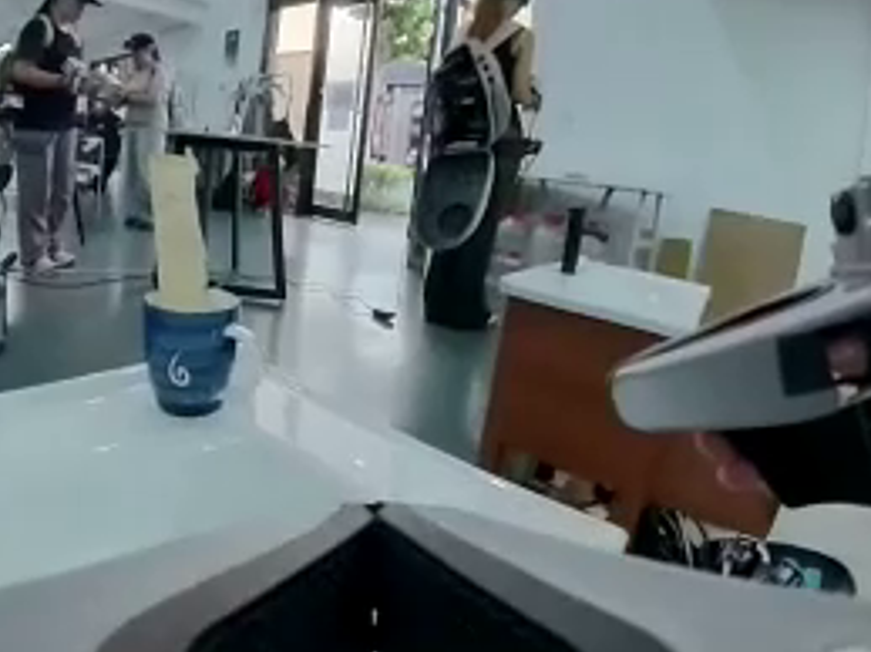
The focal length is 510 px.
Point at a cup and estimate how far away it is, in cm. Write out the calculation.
Position in the image: (193, 347)
Edges: (146, 352), (237, 352)
Apparent size = 237 − 146 = 91 px
True size ≈ 6.9 cm
Distance = focal length × true size / apparent size = 510 × 6.9 / 91 = 38.7 cm
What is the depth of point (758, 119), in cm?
271.2
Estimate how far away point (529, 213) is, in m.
3.35
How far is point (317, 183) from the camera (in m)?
5.42
